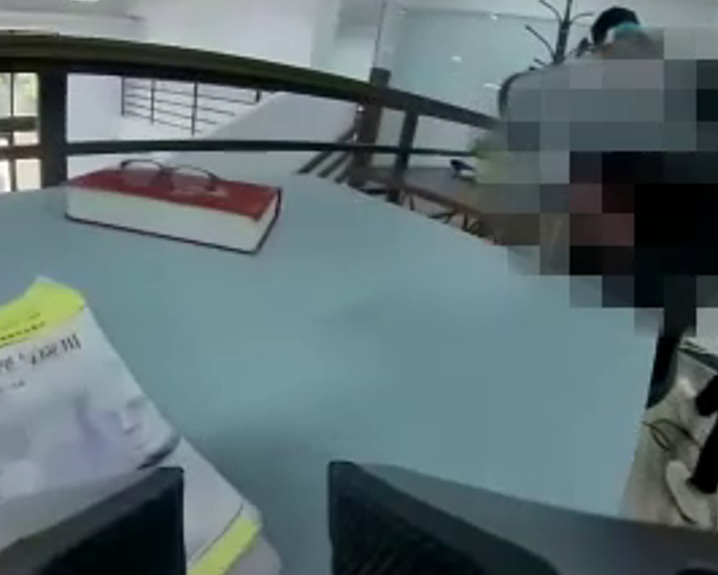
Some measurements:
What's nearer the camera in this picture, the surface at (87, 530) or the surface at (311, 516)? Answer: The surface at (87, 530) is closer to the camera.
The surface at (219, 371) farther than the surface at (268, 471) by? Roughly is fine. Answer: The surface at (219, 371) is 66 mm farther back.
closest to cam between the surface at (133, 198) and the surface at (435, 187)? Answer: It looks like the surface at (133, 198) is nearer.
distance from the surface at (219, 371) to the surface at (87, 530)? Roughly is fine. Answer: Somewhere around 227 mm.
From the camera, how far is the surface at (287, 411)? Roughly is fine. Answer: I'd say 260 mm.
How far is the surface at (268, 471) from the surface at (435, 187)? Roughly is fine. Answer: Estimated: 1251 mm.
